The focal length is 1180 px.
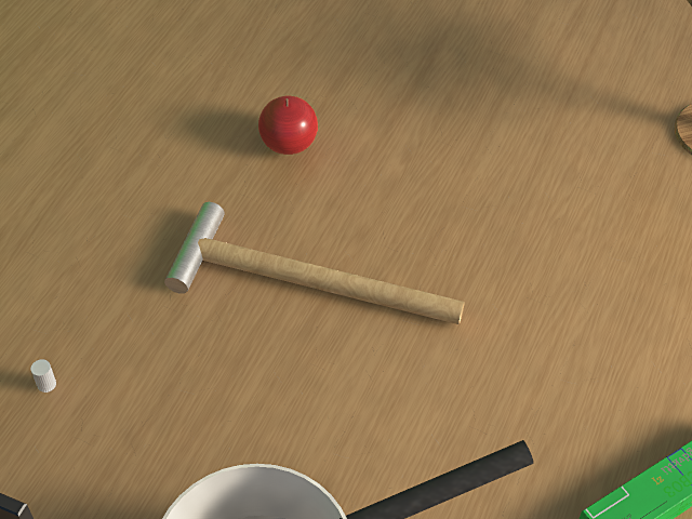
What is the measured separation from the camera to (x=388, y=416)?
1169mm

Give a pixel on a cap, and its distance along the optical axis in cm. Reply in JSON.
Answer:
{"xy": [43, 375], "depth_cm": 116.0}

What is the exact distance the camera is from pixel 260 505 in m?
1.083

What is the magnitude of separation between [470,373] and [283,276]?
0.224 metres

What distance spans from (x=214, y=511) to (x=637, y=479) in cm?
38.9

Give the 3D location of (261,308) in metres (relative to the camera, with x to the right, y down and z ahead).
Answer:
(-0.090, 0.052, 1.248)

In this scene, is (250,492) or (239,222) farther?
(239,222)

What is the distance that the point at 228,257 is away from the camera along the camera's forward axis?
1.263 metres

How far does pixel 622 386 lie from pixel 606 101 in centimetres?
41.1

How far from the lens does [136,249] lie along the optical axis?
129.6 cm

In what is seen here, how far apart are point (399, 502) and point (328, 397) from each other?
0.205 m

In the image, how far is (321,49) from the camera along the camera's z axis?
1.497 metres

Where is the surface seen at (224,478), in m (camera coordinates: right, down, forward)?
(-0.107, 0.192, 1.033)

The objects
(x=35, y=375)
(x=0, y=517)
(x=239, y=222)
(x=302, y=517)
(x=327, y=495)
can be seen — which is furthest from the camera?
(x=239, y=222)

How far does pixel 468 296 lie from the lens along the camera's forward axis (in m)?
1.260

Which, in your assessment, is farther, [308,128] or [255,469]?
[308,128]

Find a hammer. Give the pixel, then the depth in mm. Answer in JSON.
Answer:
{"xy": [296, 271], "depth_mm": 1249}

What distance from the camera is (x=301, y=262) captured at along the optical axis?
1257 millimetres

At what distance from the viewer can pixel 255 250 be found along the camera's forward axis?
1.270 meters
